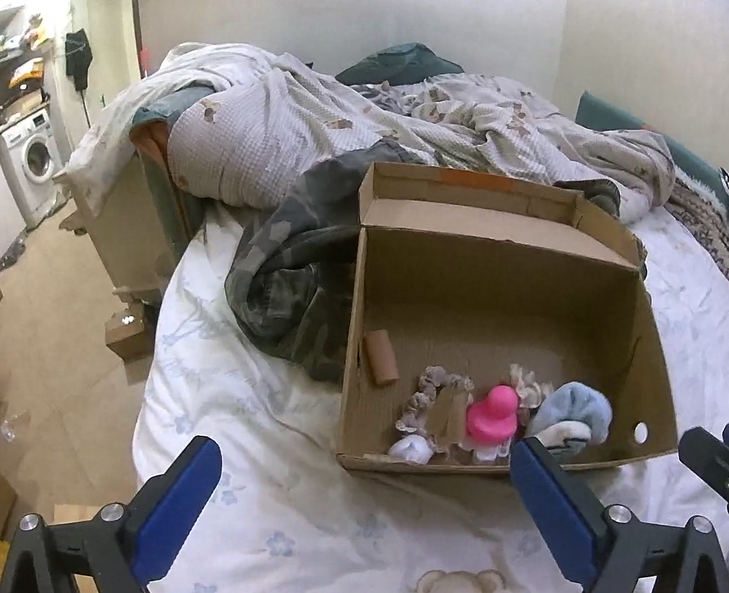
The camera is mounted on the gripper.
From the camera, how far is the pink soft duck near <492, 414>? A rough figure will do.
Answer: about 0.26 meters
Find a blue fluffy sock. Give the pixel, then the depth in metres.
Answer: <578, 410>, 0.23 meters
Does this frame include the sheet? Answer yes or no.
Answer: yes
